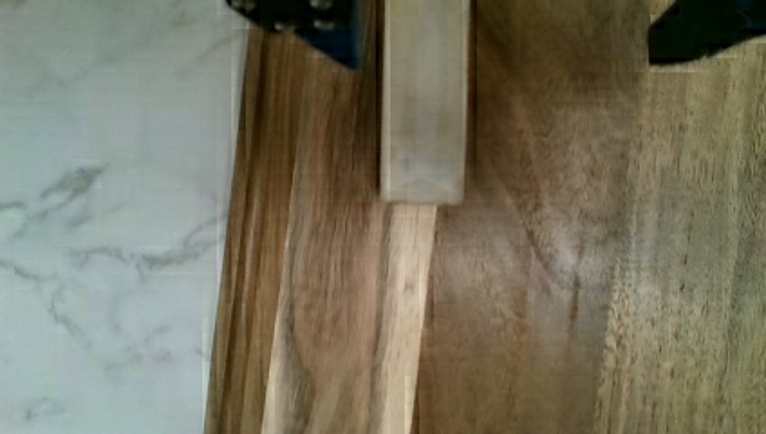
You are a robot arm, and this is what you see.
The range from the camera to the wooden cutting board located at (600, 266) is 9 in.
